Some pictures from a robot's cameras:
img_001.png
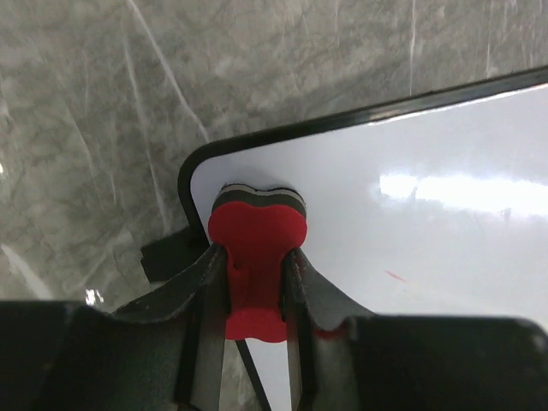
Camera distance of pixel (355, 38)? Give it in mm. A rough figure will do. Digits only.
211
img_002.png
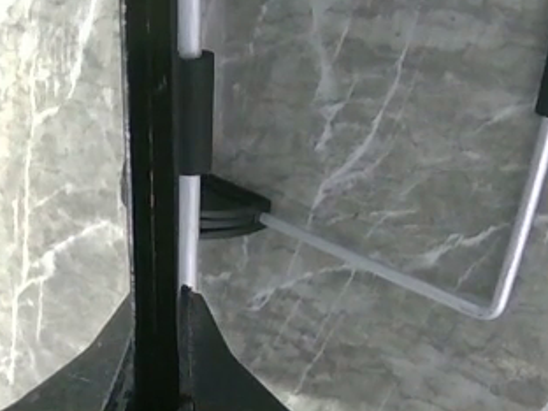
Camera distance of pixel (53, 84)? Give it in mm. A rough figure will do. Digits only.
367
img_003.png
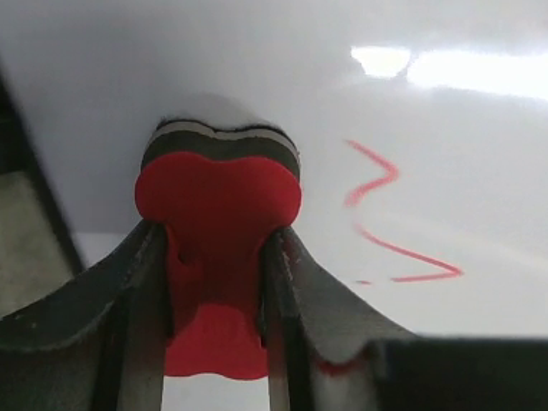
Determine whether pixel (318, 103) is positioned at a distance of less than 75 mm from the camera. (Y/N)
N
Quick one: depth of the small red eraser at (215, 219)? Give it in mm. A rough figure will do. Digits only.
124
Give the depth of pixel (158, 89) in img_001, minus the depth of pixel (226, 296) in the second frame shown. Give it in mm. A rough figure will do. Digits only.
-174
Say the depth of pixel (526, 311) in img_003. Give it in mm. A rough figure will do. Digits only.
166
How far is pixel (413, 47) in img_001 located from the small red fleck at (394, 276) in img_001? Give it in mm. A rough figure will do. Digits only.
185
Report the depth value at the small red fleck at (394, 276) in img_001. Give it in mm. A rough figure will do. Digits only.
145
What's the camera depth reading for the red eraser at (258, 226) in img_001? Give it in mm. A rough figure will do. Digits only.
122
